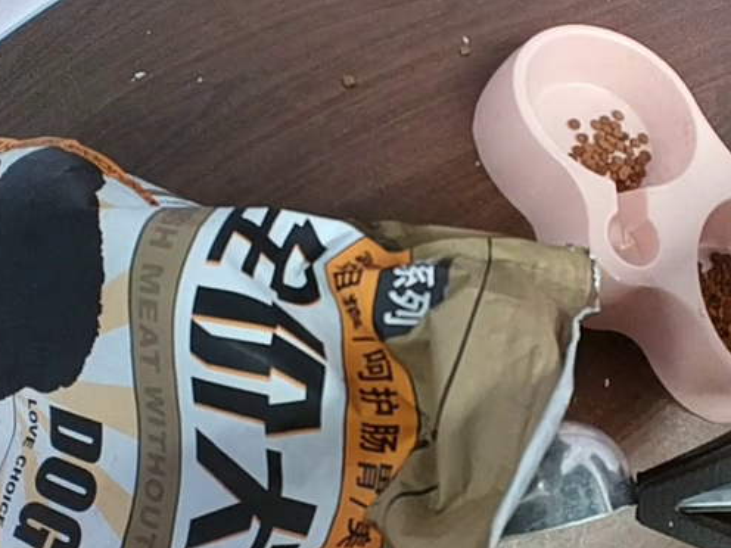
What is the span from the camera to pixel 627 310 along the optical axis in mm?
254

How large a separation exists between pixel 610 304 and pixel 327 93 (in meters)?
0.231

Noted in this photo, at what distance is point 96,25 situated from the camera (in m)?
0.369

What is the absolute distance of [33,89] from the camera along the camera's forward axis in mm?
350

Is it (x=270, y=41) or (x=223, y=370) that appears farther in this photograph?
(x=270, y=41)

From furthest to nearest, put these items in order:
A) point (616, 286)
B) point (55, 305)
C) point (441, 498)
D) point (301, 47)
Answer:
point (301, 47) > point (616, 286) > point (55, 305) > point (441, 498)

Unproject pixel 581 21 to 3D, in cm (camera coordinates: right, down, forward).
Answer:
(17.7, -22.0, 36.0)

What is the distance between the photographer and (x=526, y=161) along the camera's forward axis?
0.907 ft

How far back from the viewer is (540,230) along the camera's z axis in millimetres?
291

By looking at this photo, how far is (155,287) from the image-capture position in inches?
5.44

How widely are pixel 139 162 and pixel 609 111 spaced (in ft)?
1.095

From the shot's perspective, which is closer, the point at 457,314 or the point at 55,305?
the point at 457,314

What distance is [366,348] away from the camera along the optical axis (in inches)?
5.30

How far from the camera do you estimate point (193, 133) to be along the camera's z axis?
326 mm

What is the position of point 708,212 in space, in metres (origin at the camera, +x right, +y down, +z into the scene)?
(0.204, -0.042, 0.248)

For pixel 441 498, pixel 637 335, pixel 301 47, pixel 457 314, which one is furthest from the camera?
pixel 301 47

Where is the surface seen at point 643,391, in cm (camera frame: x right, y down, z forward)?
(17.1, 7.0, 26.6)

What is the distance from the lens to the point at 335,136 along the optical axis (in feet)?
1.056

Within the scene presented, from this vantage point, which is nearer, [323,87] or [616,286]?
[616,286]

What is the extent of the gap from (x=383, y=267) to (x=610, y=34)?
273 mm

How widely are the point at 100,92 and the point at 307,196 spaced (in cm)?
20.4

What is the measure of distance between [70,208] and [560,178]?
23.9 centimetres

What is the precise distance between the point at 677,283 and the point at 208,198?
286mm
